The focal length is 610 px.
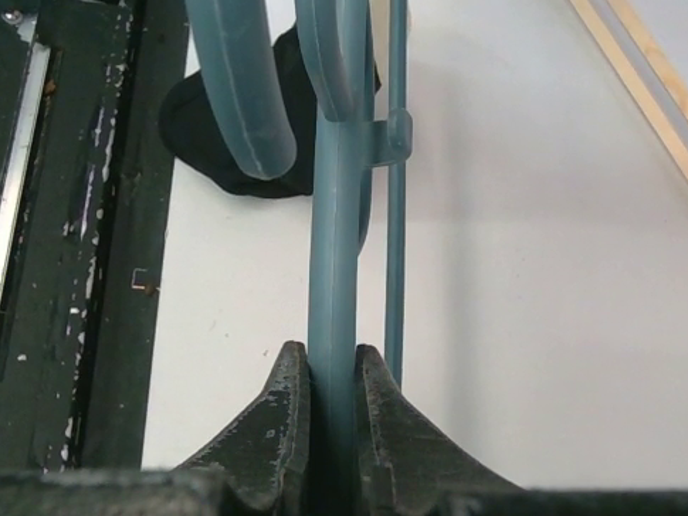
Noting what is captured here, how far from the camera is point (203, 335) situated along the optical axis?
1.234 feet

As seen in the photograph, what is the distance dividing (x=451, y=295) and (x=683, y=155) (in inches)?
10.98

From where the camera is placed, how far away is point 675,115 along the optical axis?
556 mm

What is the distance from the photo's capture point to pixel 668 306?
1.605 ft

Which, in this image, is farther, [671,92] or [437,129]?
[671,92]

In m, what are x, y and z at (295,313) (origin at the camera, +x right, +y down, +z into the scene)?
(-0.031, 0.037, 0.397)

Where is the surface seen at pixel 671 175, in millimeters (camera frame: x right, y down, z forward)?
(291, -73, 545)

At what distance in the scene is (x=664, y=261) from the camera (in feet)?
1.657

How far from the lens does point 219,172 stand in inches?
15.72

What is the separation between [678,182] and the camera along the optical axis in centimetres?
54.4

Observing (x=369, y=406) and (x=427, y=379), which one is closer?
(x=369, y=406)

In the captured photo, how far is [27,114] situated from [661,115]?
0.515m

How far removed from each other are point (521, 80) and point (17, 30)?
0.389 m

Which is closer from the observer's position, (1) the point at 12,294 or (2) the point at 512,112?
(1) the point at 12,294

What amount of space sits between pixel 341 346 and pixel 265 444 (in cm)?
3.8

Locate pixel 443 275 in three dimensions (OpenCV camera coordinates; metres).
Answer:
(0.071, 0.013, 0.439)

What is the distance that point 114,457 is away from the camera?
0.340 meters

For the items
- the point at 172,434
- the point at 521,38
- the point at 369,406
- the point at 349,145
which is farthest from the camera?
the point at 521,38

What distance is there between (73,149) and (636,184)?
1.462ft

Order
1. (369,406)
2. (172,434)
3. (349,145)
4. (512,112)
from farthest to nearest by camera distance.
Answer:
(512,112)
(172,434)
(349,145)
(369,406)

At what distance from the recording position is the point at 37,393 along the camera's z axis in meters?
0.335

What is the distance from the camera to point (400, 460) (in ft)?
0.265

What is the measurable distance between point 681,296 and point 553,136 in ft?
0.551
